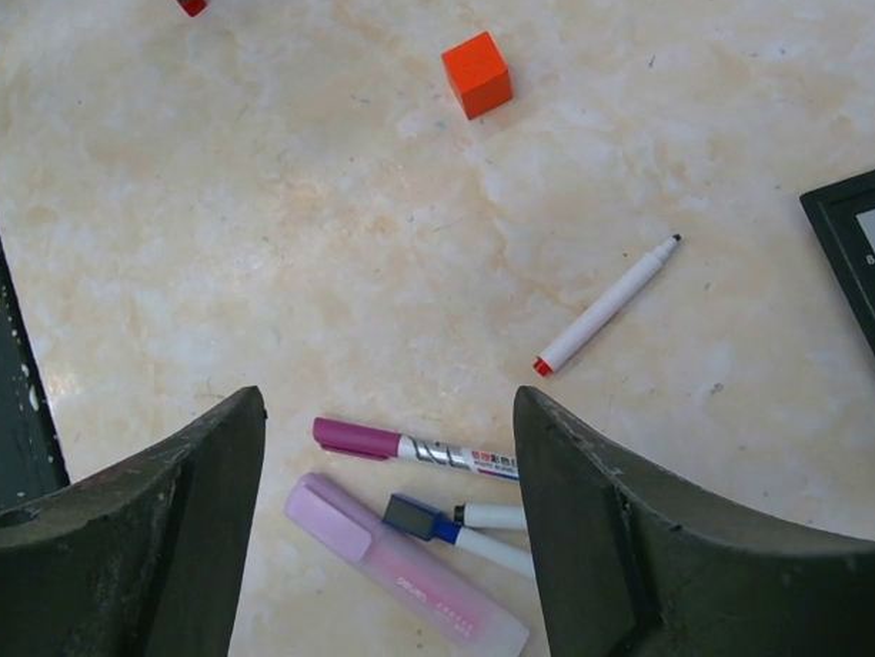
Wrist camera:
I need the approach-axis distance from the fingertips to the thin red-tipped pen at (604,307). Roughly 9.7 centimetres.
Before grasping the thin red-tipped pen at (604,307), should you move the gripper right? Yes
